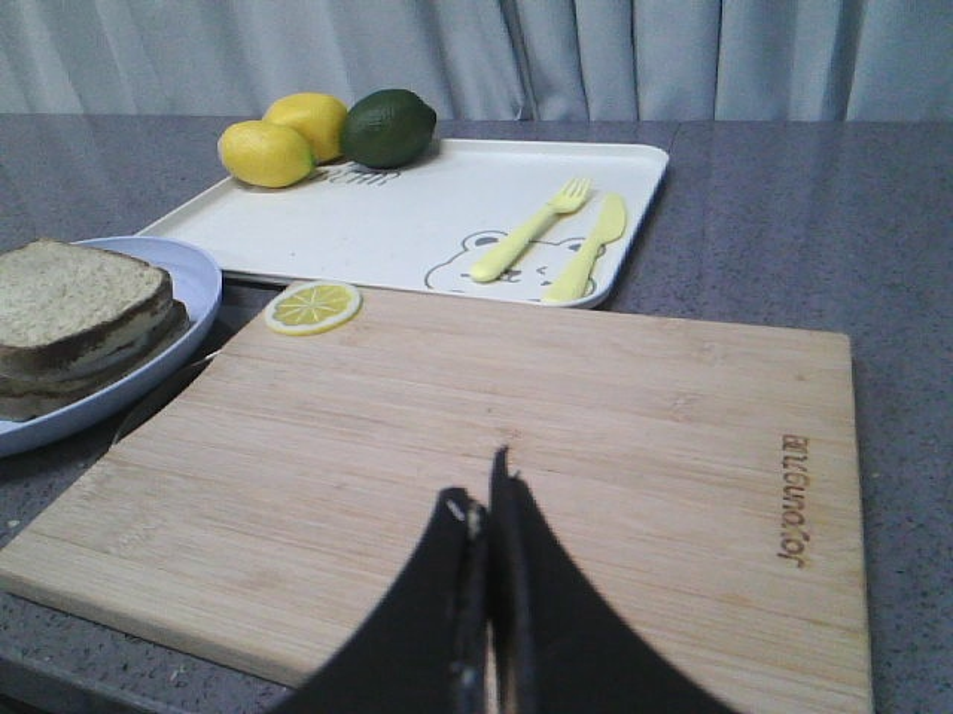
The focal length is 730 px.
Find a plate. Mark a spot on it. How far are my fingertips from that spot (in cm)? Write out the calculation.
Where the fingertips would meet: pixel (490, 540), depth: about 11.7 cm
Plate: pixel (405, 229), depth: about 56.3 cm
Ahead = object depth - fingertip depth = 56.3 - 11.7 = 44.6 cm
Right of the fingertips: about -5.4 cm
Down from the fingertips: about -11.7 cm
Distance = sqrt(ahead^2 + right^2 + down^2) = sqrt(44.6^2 + (-5.4)^2 + (-11.7)^2) = 46.4 cm
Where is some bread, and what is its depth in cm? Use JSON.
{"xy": [81, 305], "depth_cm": 40.0}
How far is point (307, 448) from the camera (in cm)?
34.3
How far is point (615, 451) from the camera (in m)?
0.32
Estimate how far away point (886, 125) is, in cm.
64.5
